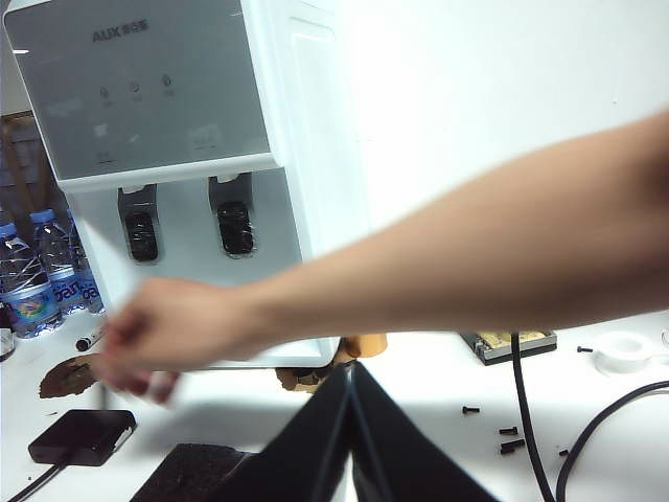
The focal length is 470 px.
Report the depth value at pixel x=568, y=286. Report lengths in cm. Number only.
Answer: 21.6
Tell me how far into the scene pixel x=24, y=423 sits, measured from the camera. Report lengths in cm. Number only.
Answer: 47.8
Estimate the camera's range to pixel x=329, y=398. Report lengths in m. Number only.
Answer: 0.081
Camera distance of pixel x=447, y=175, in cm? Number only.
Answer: 62.3
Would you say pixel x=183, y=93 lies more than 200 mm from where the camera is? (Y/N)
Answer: Y
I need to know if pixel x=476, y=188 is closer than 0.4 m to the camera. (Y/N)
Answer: Y
